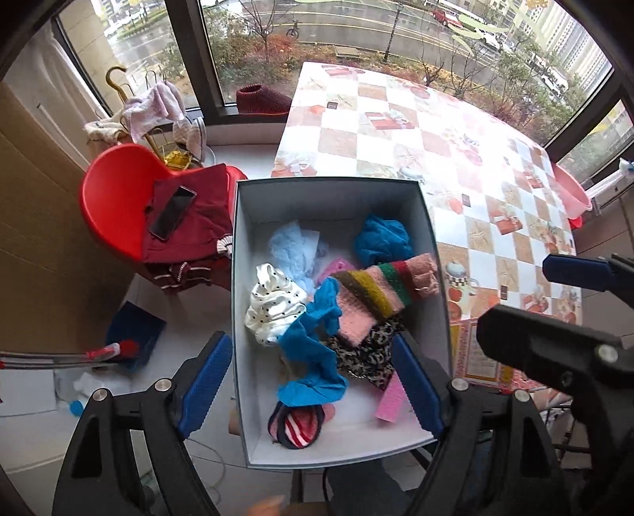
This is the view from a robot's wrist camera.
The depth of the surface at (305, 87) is 0.410 meters.
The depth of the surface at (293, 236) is 0.278 meters.
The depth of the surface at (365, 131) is 0.382 meters.
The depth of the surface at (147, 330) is 0.761 meters.
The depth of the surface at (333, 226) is 0.329 meters.
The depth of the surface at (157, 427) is 0.054 meters.
